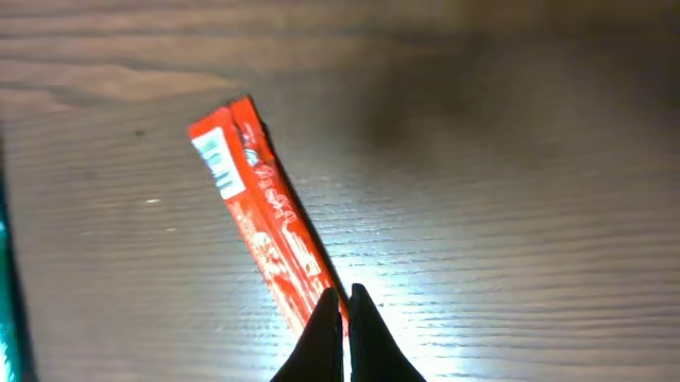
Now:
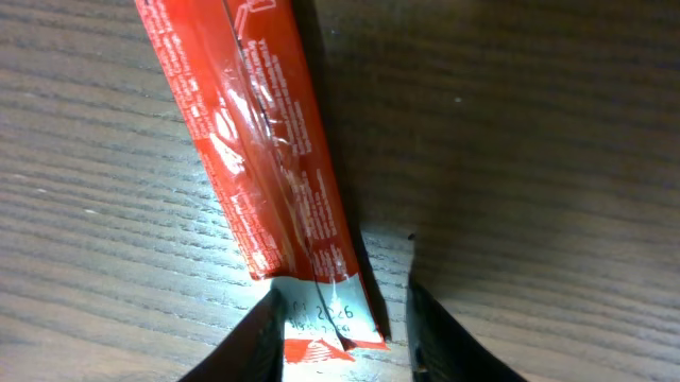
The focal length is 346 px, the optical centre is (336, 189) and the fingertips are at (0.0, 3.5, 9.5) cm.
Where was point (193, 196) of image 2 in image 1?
[269, 308]
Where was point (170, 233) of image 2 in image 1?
[260, 332]
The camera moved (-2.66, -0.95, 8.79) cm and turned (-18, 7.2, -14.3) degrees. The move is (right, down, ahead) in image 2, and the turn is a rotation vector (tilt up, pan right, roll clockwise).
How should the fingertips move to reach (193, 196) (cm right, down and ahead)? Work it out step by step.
In image 1: (269, 308)
Lens distortion: small
With the camera's turn undone = (269, 308) rotated by (18, -7.2, 14.3) degrees = (213, 173)
Shift in y = 173 - 196 = -23 px
Pixels from centre = 173 - 189 = -16 px
Depth = (focal length * move down - pixels from centre * move ahead) / shift = (346 * (-0.95) - (-16) * 8.79) / (-23) = (-328.7 - (-140.64)) / (-23) = -188.06 / (-23) = 8.2 cm
Right of the camera = (x - centre x) * depth / focal length = (193 - 336) * 8.2 / 346 = -3.4 cm
Down from the camera = (y - centre y) * depth / focal length = (196 - 189) * 8.2 / 346 = 0.2 cm
From the fingertips = (right, down, depth) - fingertips = (-3.4, 0.2, 8.2) - (0.0, 3.5, 9.5) = (-3.4, -3.3, -1.3) cm
Between the fingers? no
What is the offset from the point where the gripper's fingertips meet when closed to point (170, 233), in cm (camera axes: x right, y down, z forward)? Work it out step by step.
In image 1: (260, 332)
Lens distortion: small
With the camera's turn undone = (260, 332) rotated by (18, -7.2, 14.3) degrees = (200, 193)
Shift in y = 193 - 233 = -40 px
Pixels from centre = 193 - 189 = 4 px
Depth = (focal length * move down - pixels from centre * move ahead) / shift = (346 * (-0.95) - 4 * 8.79) / (-40) = (-328.7 - 35.16) / (-40) = -363.86 / (-40) = 9.1 cm
Right of the camera = (x - centre x) * depth / focal length = (170 - 336) * 9.1 / 346 = -4.4 cm
Down from the camera = (y - centre y) * depth / focal length = (233 - 189) * 9.1 / 346 = 1.2 cm
From the fingertips = (right, down, depth) - fingertips = (-4.4, 1.2, 9.1) - (0.0, 3.5, 9.5) = (-4.4, -2.3, -0.4) cm
Between the fingers? no
